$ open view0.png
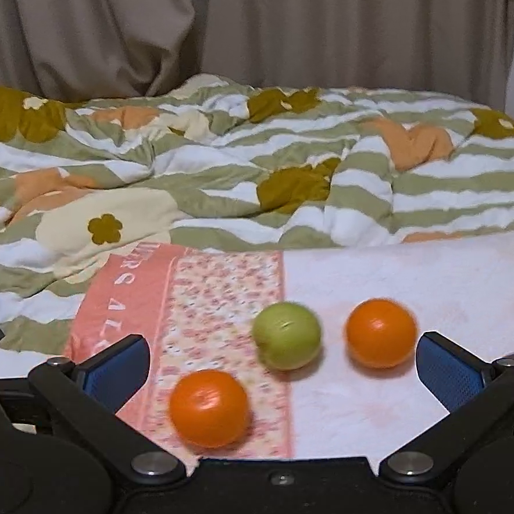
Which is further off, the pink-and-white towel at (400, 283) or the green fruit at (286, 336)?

the pink-and-white towel

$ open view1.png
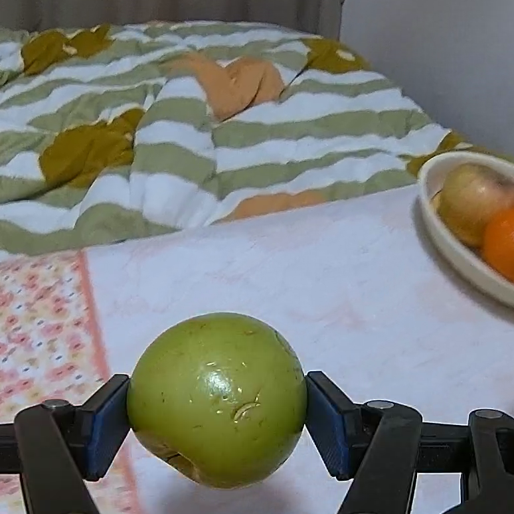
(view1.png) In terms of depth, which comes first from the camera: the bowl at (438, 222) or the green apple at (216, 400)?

the green apple

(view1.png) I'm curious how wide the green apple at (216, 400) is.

about 4.9 cm

